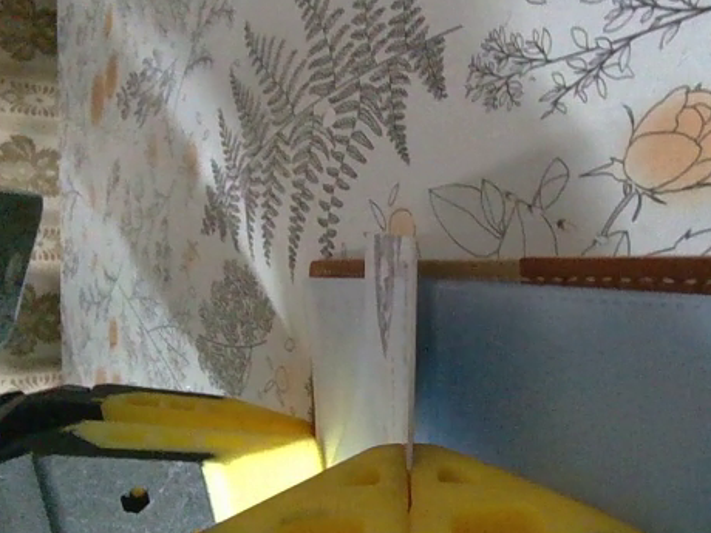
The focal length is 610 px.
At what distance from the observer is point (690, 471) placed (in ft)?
0.267

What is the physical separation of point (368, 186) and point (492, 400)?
76 millimetres

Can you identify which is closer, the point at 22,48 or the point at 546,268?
the point at 546,268

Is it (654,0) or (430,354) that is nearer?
(654,0)

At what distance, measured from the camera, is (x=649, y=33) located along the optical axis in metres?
0.098

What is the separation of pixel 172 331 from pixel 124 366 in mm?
93

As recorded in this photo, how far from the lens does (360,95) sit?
0.168 meters

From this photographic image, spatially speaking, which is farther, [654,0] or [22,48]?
[22,48]

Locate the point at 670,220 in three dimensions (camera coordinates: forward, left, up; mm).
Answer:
(96, -52, 8)

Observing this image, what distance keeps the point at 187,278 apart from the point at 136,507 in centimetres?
15.3

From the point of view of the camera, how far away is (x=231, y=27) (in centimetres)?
24.1

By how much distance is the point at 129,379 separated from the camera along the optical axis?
36.8 cm

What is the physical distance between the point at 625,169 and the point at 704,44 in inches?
0.92

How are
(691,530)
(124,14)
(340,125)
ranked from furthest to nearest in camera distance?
(124,14) → (340,125) → (691,530)

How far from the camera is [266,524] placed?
0.071 meters

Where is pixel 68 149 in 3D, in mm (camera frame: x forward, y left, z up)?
(512, 236, 97)

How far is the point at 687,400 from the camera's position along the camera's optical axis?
0.081 metres

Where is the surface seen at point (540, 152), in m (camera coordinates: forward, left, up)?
(0.118, -0.037, 0.023)

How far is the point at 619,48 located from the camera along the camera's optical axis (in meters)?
0.103

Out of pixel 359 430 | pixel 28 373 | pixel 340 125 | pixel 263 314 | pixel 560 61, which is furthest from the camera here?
pixel 28 373

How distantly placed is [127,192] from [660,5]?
0.326 metres

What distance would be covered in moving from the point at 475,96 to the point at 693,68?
0.161 feet

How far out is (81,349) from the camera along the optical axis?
0.478 metres
